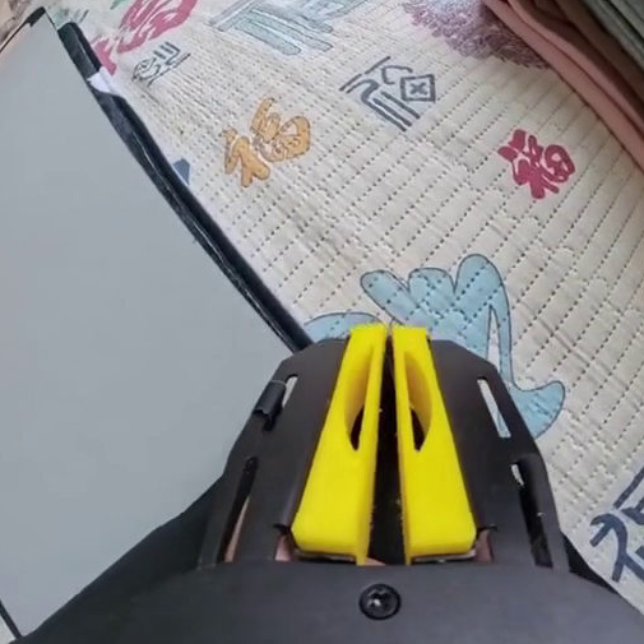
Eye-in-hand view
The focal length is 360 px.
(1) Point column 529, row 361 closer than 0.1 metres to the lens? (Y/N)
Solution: N
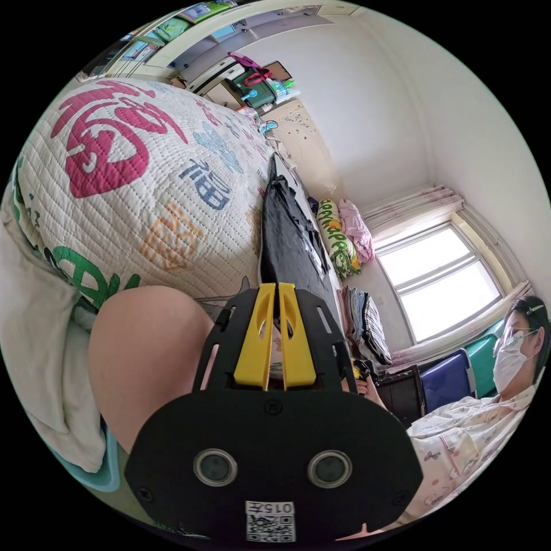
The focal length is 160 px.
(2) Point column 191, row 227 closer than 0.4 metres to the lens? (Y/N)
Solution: Y
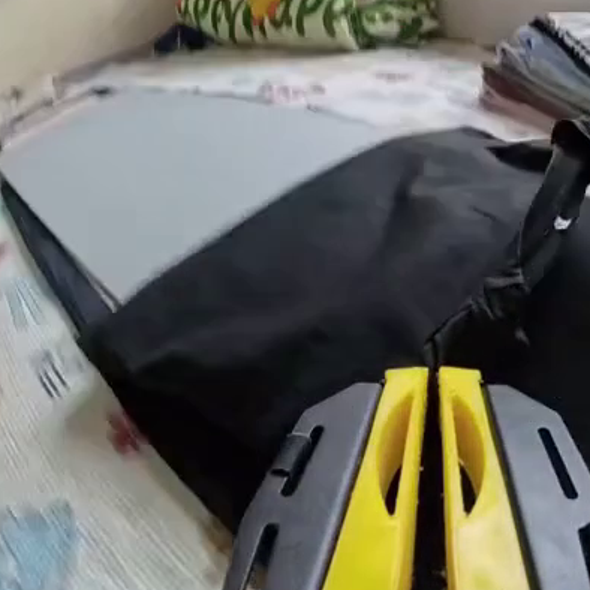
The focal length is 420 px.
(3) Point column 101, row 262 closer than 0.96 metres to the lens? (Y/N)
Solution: Y
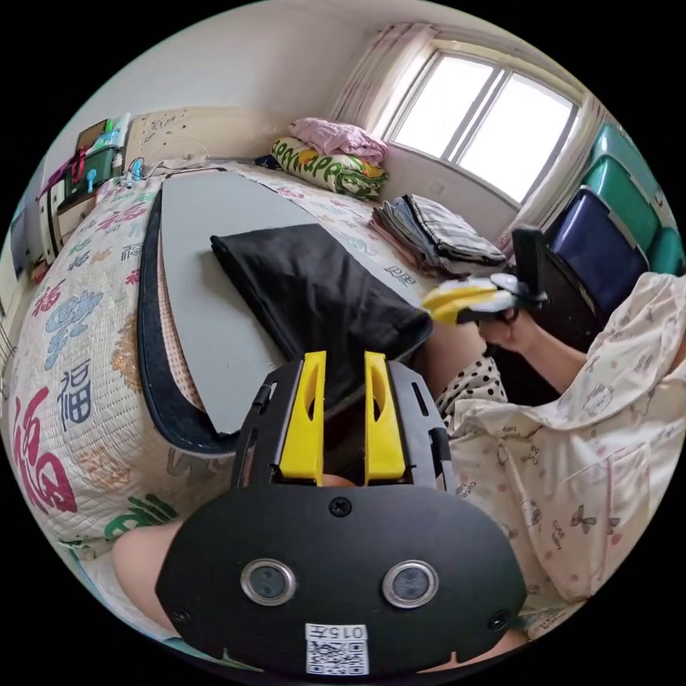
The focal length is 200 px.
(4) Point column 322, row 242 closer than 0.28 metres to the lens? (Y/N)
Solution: N
